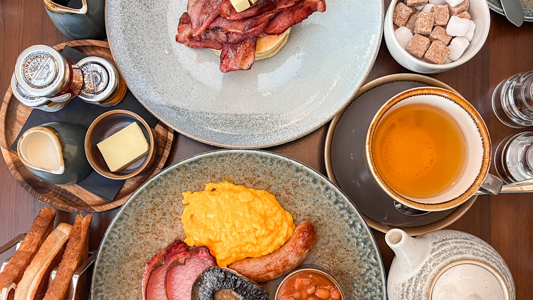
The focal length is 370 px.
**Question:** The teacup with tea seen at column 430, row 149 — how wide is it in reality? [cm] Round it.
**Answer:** 11 cm

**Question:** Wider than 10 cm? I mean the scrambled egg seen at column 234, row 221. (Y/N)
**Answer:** N

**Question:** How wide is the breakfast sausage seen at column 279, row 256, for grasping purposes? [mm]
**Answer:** 23 mm

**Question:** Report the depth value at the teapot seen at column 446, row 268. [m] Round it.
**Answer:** 0.30 m

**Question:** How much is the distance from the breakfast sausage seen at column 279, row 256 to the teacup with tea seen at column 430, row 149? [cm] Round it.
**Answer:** 17 cm

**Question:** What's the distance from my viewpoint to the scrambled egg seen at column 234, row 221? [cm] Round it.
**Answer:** 36 cm

